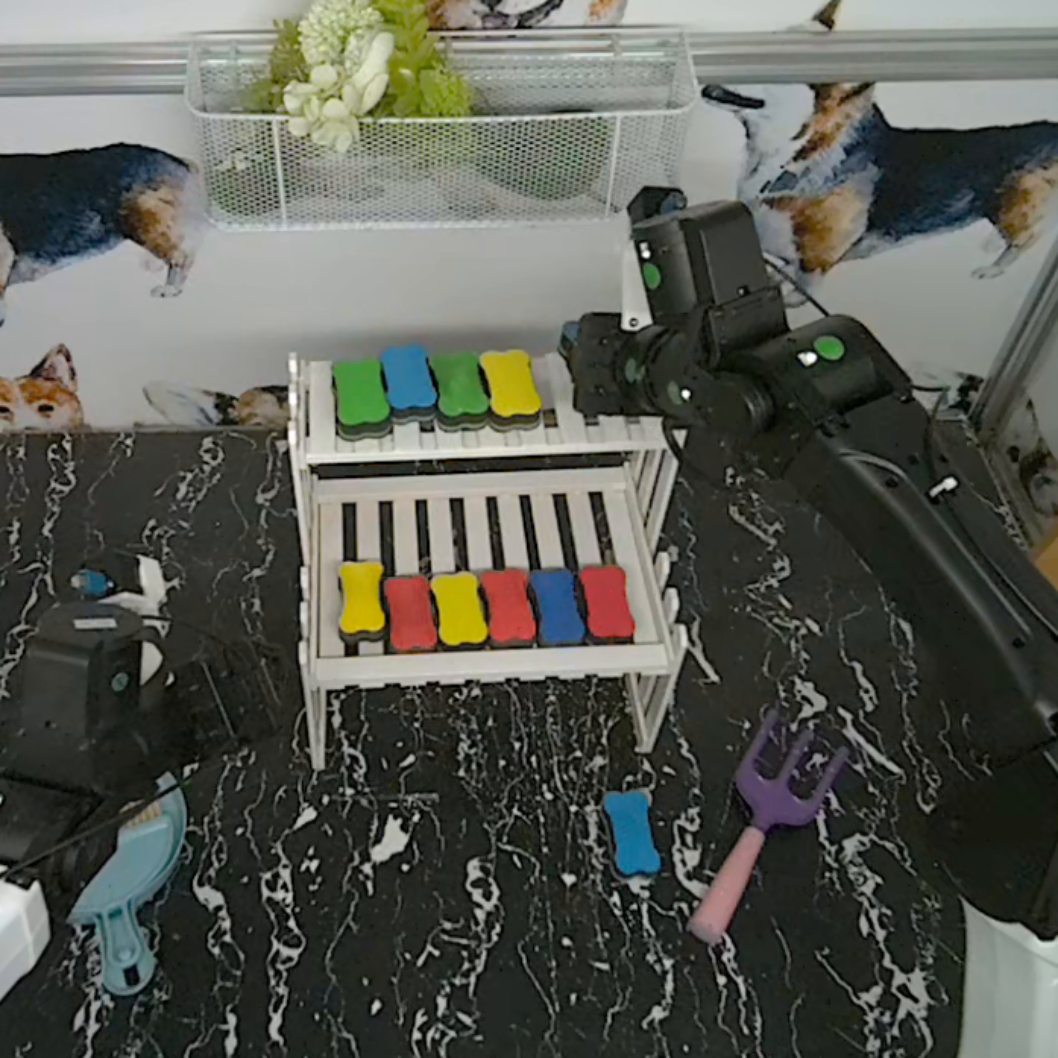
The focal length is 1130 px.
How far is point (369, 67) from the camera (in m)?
0.799
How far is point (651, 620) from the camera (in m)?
0.914
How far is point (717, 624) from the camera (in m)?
1.079
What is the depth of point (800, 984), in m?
0.862
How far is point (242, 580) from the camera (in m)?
1.113
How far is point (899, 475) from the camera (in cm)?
55.4
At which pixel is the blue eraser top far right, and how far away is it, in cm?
(635, 850), 91.4 cm
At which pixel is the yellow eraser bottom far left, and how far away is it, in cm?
(360, 582), 93.1 cm
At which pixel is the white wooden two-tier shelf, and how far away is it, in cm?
(448, 535), 97.9 cm
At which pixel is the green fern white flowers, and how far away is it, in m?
(343, 50), 0.814 m
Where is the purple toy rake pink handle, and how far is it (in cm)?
(793, 793), 95.9 cm
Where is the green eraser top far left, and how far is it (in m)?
(358, 398), 0.869 m
